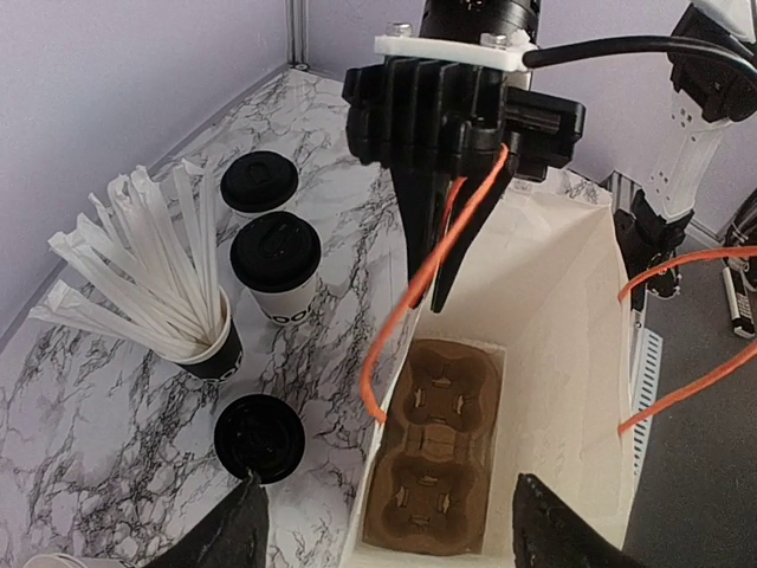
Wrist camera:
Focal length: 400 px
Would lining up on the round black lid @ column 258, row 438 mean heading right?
no
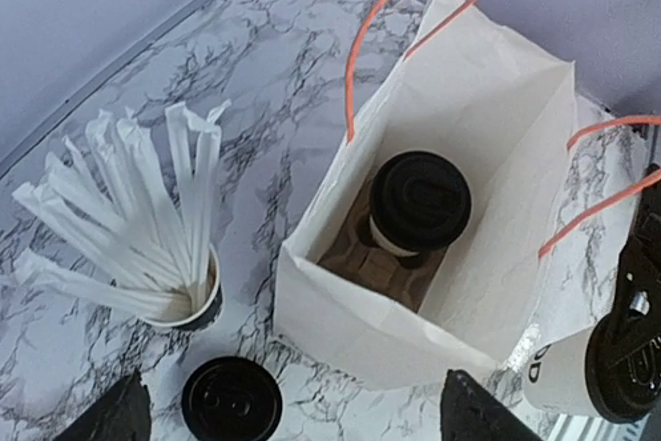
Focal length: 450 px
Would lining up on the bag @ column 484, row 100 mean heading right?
yes
